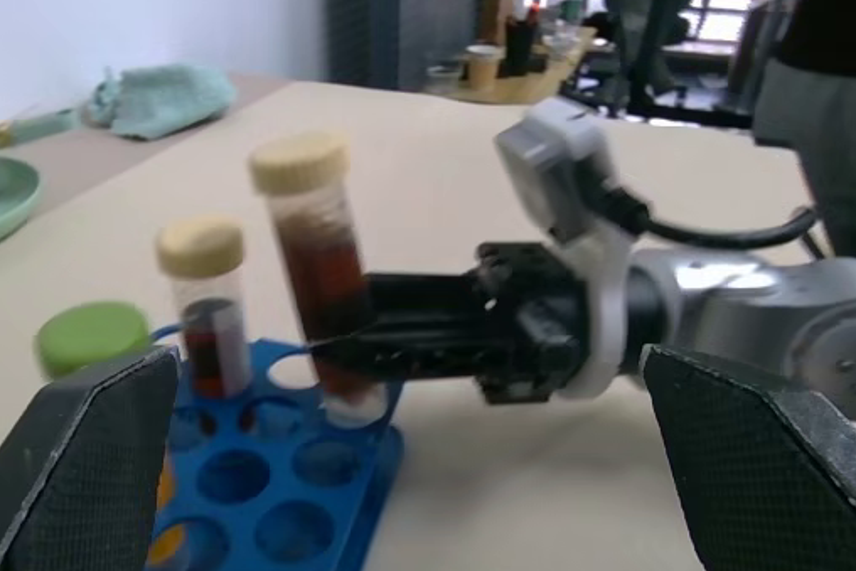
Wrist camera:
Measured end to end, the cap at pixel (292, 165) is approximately 3.2 centimeters.
